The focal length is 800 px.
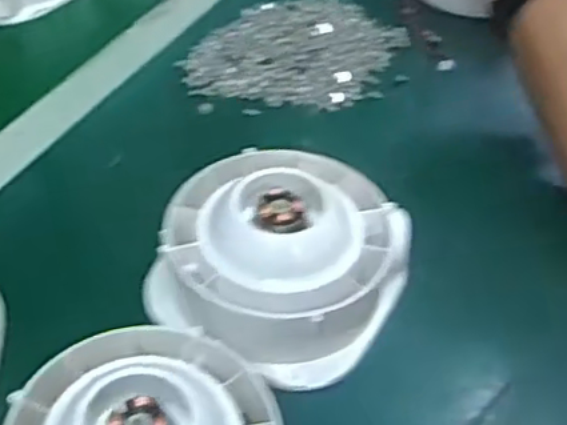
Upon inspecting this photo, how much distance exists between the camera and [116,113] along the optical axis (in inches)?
23.15

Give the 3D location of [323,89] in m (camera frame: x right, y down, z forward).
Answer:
(0.029, -0.092, 0.614)

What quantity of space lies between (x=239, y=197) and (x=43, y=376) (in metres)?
0.145

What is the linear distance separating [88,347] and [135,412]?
6.2 centimetres

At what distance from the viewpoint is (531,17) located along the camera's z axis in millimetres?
507

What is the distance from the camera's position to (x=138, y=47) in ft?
2.178

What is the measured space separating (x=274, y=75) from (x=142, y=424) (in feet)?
1.113

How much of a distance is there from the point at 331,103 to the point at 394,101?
1.80 inches

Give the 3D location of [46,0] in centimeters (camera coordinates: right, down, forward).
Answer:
(-20.8, -18.6, 70.0)

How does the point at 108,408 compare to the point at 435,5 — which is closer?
the point at 108,408

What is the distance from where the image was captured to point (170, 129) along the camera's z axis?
0.585m

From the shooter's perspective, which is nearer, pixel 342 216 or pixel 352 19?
pixel 342 216

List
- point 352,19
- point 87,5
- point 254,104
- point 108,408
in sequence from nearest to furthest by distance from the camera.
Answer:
point 108,408 → point 254,104 → point 352,19 → point 87,5

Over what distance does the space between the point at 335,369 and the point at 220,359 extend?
0.079m

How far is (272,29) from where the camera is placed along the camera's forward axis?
656 millimetres

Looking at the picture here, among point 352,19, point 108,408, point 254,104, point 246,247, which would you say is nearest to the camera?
point 108,408

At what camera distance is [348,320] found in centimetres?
46.6

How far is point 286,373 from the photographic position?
44.6 cm

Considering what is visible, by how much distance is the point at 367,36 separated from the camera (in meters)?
0.658

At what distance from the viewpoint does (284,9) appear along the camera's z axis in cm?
68.4

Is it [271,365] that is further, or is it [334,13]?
[334,13]

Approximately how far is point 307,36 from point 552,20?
208mm

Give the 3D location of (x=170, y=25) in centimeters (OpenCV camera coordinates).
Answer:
(-9.6, -15.8, 68.2)
